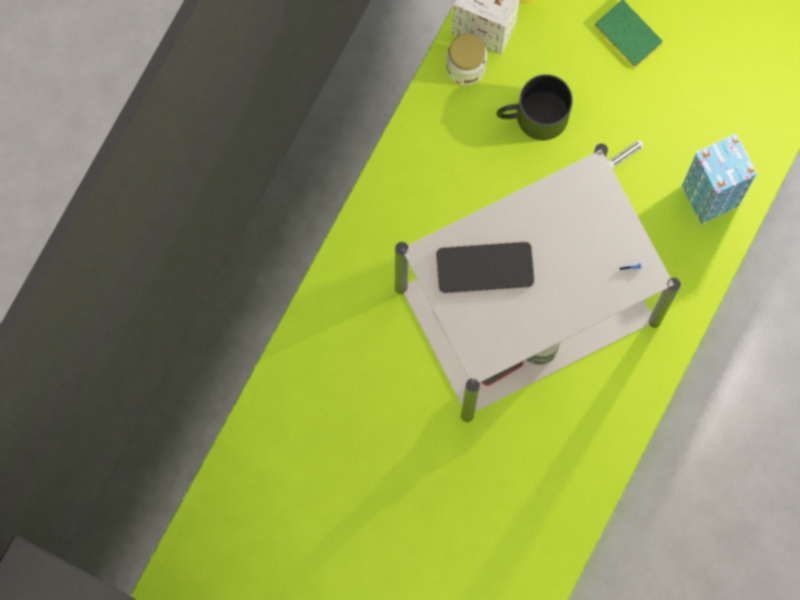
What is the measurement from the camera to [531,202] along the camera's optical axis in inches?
161.10

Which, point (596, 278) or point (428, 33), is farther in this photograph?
point (428, 33)

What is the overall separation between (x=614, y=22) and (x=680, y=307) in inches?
18.98

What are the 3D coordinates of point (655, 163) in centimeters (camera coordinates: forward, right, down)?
(441.1, 41.7, -22.3)

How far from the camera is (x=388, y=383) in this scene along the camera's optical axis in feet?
14.233

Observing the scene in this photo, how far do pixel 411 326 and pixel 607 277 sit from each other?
1.370 feet

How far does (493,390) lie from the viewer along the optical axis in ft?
14.208

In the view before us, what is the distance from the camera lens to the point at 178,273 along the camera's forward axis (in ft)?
15.696

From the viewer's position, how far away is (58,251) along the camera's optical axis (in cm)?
379.7

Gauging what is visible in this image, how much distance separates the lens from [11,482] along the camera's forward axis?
4.287 m

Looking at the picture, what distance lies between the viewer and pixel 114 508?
5121 mm

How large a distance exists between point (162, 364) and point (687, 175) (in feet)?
4.057

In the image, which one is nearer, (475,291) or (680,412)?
(475,291)

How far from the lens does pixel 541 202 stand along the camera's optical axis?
13.425ft

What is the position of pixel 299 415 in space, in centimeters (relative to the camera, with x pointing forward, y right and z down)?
(432.8, -16.1, 18.5)

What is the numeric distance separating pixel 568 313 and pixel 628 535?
1.152 metres

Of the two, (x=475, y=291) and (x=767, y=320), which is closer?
(x=475, y=291)

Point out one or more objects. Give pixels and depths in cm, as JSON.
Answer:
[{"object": "screwdriver", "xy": [625, 154], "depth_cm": 439.9}, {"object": "sponge", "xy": [628, 34], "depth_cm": 442.7}]
